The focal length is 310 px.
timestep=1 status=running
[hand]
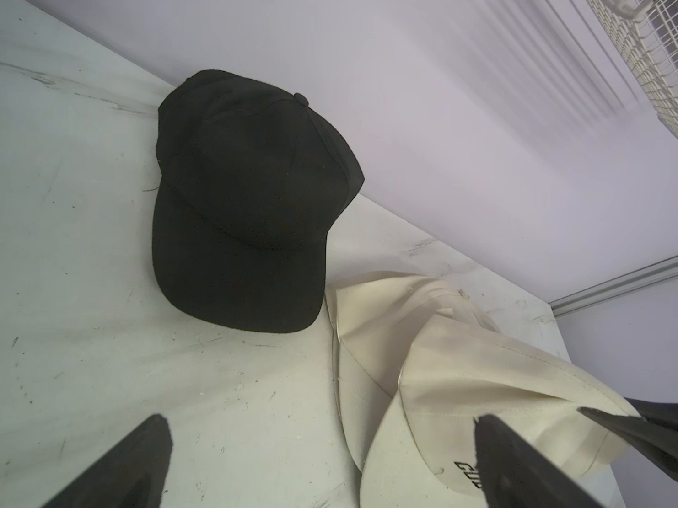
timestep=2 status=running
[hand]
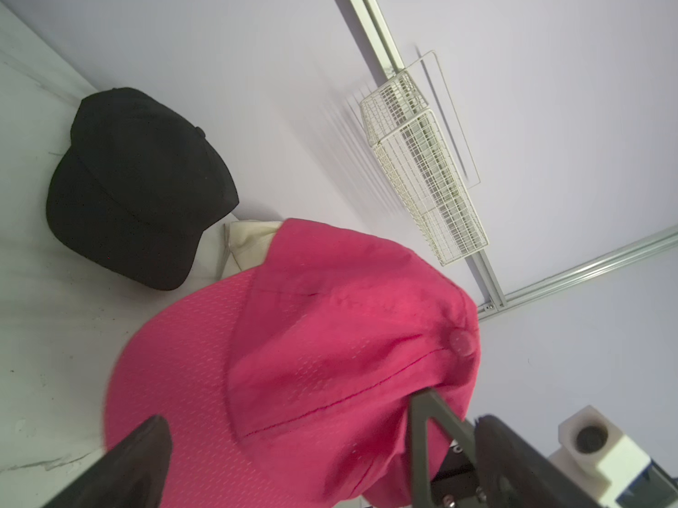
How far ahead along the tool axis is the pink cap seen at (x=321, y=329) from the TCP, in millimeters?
88mm

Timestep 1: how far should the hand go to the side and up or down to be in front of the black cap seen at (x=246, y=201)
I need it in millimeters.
Left by 70mm and up by 7mm

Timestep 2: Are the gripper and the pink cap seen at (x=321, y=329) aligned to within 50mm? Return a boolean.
True

